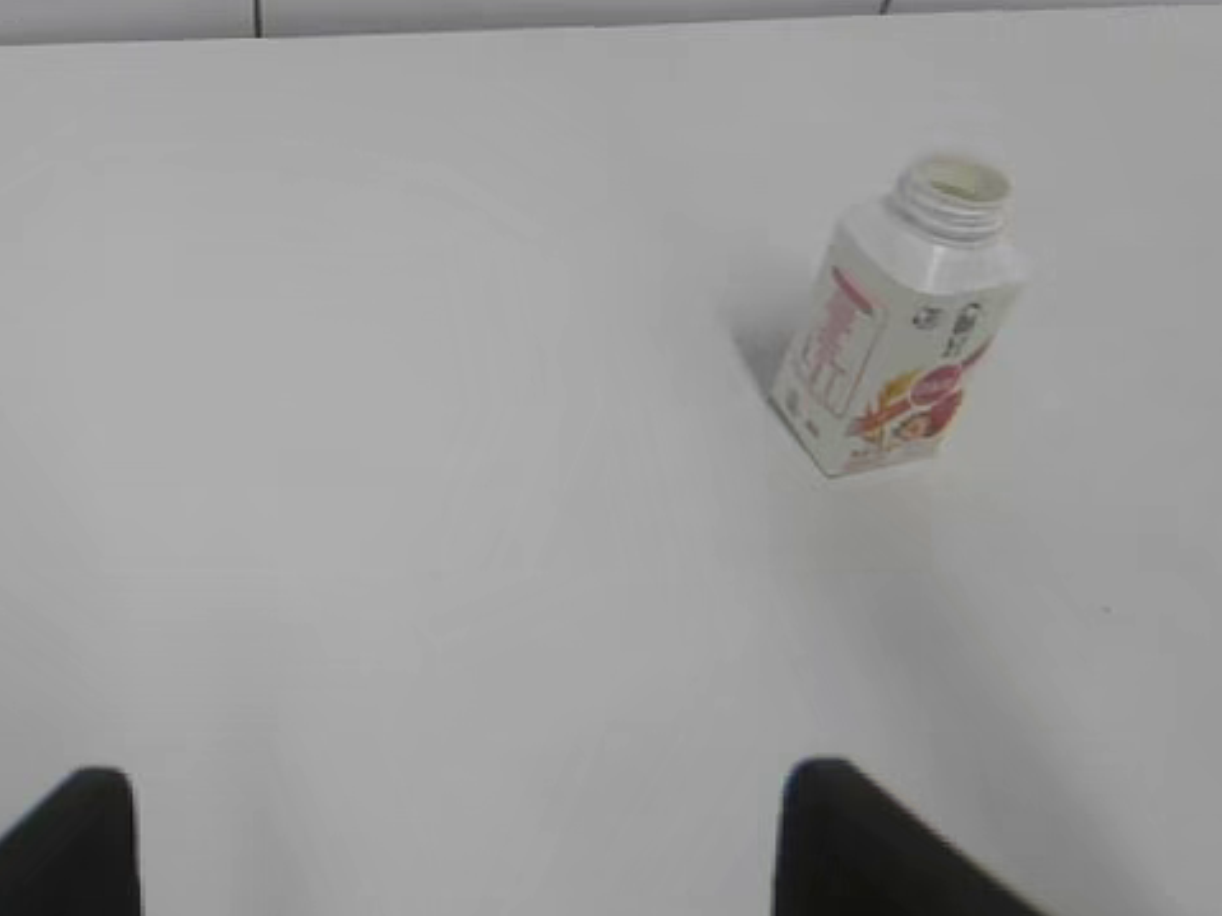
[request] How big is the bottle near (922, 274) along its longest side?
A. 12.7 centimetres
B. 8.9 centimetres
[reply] A
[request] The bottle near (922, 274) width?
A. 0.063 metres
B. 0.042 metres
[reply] A
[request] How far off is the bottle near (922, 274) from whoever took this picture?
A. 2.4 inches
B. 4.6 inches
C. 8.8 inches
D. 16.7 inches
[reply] D
